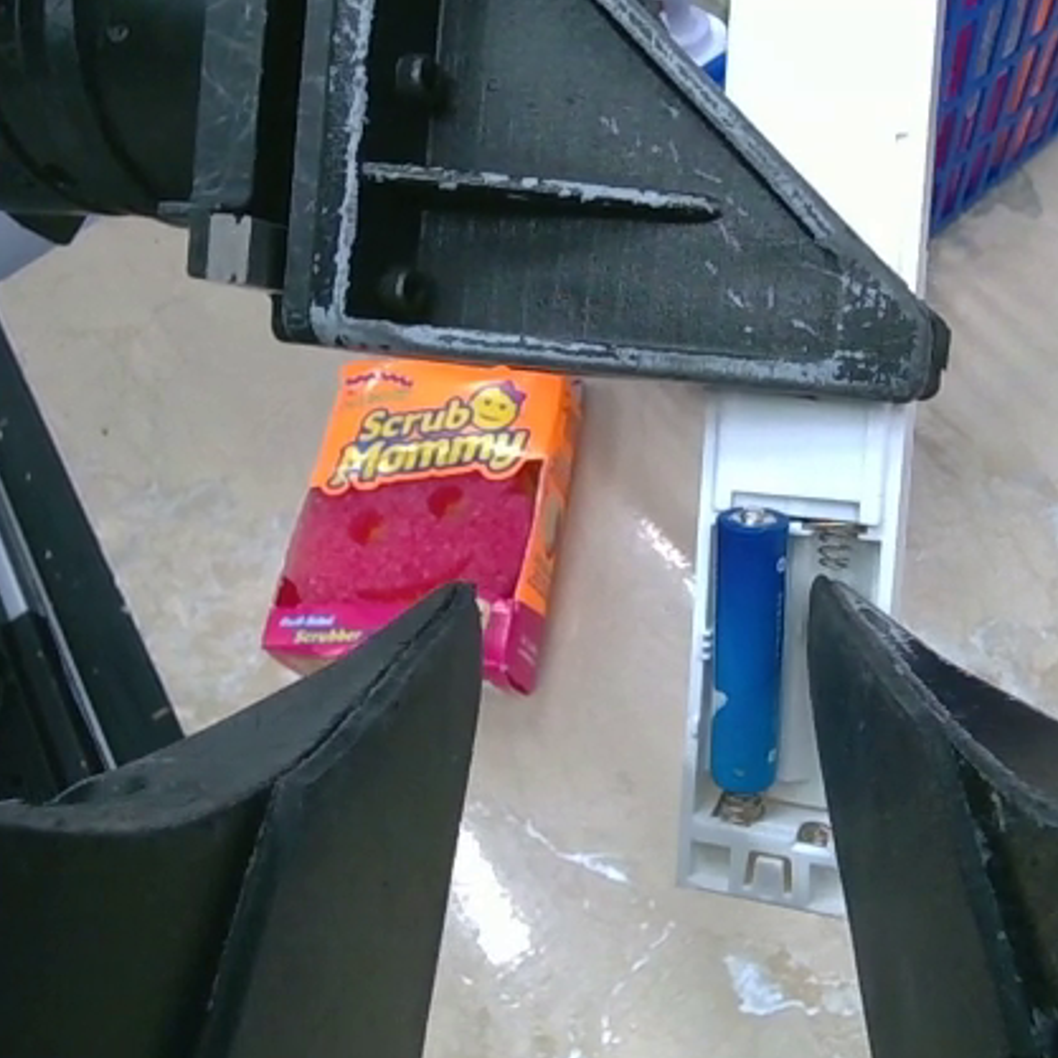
[INFO] depth to the pink-orange sponge box: 41.5 centimeters
[INFO] longest side of the blue cylindrical battery: 4.2 centimeters
[INFO] the blue cylindrical battery camera distance: 14.2 centimeters
